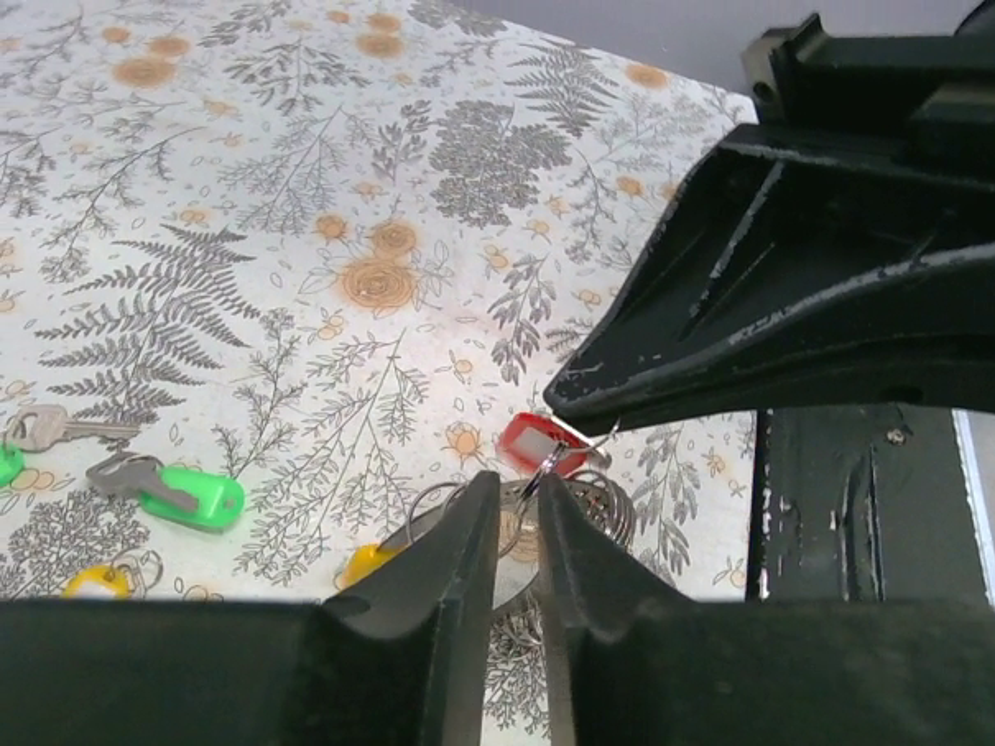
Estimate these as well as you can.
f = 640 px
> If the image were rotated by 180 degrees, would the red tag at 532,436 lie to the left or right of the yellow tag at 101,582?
left
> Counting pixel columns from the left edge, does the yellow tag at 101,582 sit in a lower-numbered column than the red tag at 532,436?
yes
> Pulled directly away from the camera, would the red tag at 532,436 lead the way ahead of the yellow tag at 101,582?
no
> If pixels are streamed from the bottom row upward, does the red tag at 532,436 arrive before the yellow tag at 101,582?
no
